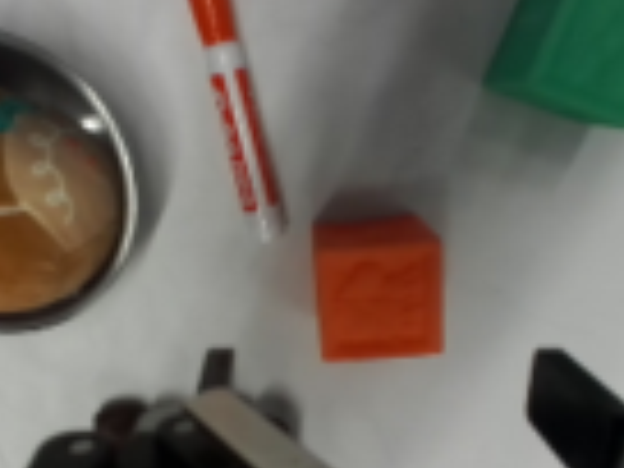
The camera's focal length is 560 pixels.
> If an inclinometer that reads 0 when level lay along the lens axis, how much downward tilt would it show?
76°
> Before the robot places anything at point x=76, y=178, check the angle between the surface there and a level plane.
59°
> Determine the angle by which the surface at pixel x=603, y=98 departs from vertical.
88°
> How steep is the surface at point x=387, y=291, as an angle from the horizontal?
1°
